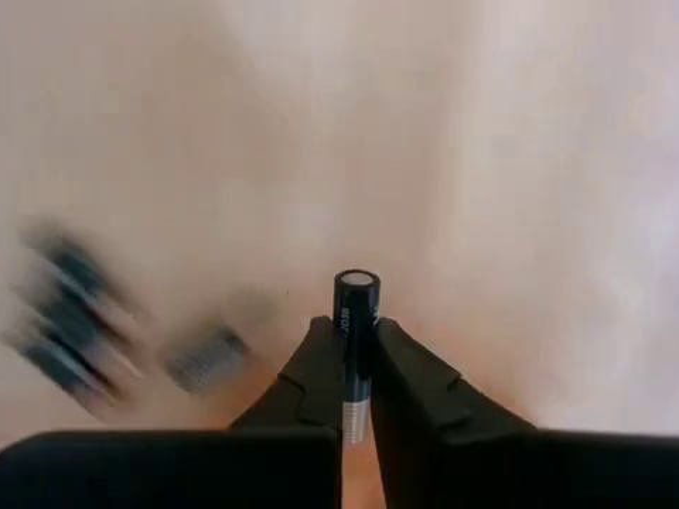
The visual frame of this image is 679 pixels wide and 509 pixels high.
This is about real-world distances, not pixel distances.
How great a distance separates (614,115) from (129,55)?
0.192 m

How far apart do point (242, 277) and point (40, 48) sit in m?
0.101

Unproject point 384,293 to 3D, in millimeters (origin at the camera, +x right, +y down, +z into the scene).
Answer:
(19, 17, 202)

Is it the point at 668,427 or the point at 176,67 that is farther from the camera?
the point at 668,427

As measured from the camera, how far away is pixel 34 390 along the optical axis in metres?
0.174

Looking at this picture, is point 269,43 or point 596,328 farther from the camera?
point 596,328

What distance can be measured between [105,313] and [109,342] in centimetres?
1.4

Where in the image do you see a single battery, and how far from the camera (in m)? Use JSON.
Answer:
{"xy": [354, 328], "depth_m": 0.096}

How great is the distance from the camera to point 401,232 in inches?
7.57

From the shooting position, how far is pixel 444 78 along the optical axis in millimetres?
171

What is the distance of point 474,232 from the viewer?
0.665 ft

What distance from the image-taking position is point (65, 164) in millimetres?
146

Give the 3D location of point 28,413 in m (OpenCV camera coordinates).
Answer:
(-0.127, 0.065, 0.177)

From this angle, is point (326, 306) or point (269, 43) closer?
point (269, 43)

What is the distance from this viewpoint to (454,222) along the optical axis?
19.8 centimetres

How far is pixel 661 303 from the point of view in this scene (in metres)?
0.256

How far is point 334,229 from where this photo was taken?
0.601 ft

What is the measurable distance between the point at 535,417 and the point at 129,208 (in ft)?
0.796
